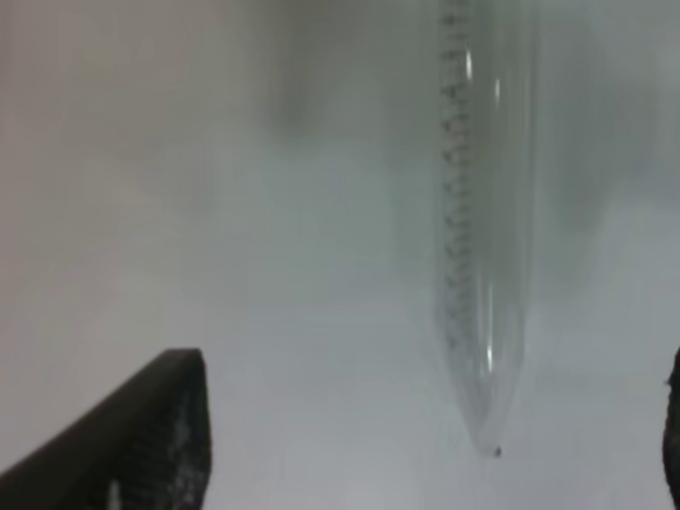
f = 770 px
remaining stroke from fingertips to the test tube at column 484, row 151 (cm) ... 5
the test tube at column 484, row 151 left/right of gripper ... right
